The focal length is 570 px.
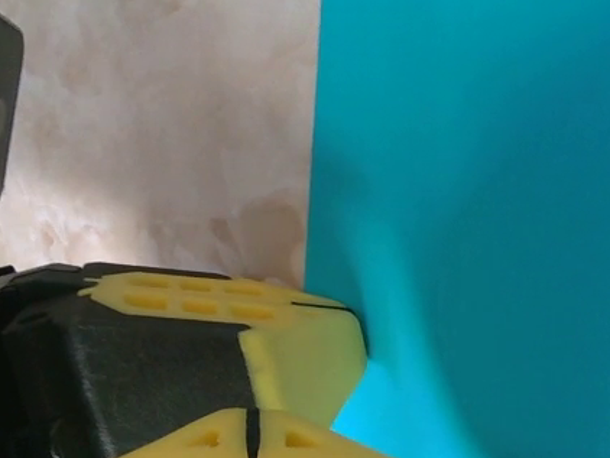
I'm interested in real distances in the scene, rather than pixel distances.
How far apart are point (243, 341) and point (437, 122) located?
0.060m

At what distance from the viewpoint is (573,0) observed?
100 millimetres

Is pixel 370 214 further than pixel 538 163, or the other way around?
pixel 370 214

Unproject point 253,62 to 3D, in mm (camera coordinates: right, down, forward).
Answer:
(-14, -45, 152)

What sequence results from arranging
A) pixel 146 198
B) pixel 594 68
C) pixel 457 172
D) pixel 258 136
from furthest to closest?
pixel 146 198
pixel 258 136
pixel 457 172
pixel 594 68

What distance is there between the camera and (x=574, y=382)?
112 millimetres

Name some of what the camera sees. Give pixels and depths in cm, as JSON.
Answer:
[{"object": "paper", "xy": [512, 162], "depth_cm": 11.2}]

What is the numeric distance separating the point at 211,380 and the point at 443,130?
0.227ft

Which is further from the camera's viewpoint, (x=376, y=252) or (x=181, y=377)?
(x=376, y=252)

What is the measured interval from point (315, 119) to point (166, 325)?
0.064 m

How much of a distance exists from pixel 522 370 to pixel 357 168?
5.6 centimetres

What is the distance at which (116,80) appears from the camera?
0.199 meters

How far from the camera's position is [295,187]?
0.151m

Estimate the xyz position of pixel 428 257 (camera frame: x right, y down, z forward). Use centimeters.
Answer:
(2.7, 0.6, 12.9)

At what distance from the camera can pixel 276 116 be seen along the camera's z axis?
15.1cm

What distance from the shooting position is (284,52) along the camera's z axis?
5.69 inches

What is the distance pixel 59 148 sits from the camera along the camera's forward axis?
0.239 metres

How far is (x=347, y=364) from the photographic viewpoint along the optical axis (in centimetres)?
13.5
